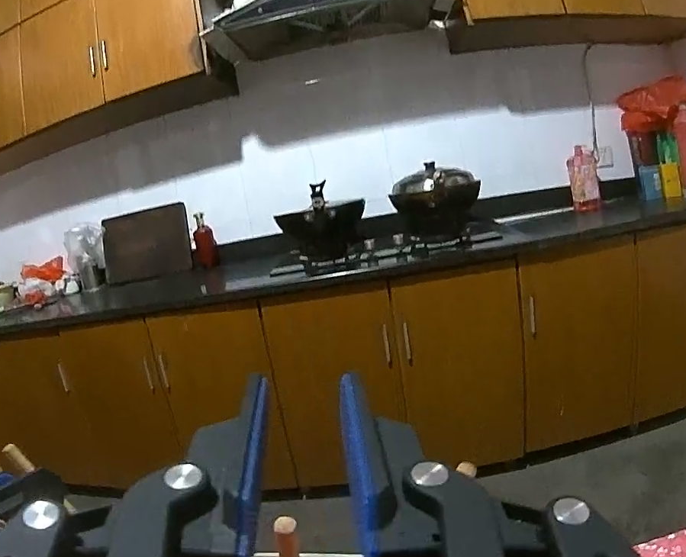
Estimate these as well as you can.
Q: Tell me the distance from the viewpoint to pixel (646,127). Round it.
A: about 1.6 metres
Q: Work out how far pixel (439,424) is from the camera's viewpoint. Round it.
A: about 1.4 metres
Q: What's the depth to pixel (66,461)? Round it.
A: about 1.5 metres
